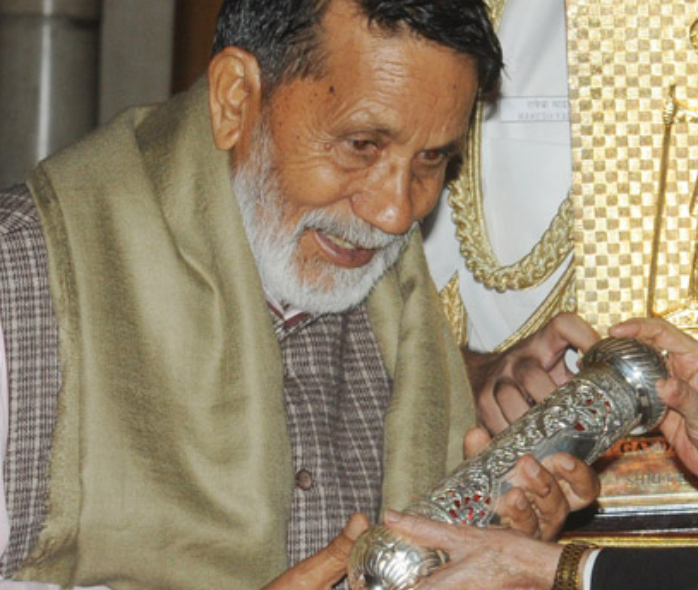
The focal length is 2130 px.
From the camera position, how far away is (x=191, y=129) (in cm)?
259

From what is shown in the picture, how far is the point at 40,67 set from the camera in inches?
281

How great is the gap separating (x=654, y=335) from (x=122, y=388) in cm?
83

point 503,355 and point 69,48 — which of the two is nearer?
point 503,355

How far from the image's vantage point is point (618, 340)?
280 cm

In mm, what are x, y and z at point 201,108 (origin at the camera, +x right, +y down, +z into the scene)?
(-177, -224, 2610)

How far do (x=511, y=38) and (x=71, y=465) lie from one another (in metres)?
1.43

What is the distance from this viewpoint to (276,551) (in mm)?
2497

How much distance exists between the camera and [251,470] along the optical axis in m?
2.47

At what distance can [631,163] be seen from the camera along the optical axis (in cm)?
312

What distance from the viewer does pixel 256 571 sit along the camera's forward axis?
2479 millimetres

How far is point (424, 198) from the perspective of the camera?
2649 mm

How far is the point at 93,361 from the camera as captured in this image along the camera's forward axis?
95.2 inches

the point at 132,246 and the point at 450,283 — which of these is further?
the point at 450,283

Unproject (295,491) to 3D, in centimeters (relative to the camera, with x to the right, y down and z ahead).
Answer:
(-6, 24, 261)

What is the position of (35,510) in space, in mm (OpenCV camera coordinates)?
(-349, 241, 2410)

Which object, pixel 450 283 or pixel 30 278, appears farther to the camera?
pixel 450 283

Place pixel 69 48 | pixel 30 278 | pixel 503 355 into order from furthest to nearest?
pixel 69 48, pixel 503 355, pixel 30 278

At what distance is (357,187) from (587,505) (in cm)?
54

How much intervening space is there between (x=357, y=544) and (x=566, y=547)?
307 mm

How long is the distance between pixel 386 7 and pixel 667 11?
738 millimetres

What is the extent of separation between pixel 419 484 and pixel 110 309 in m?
0.46

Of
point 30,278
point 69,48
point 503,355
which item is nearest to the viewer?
point 30,278
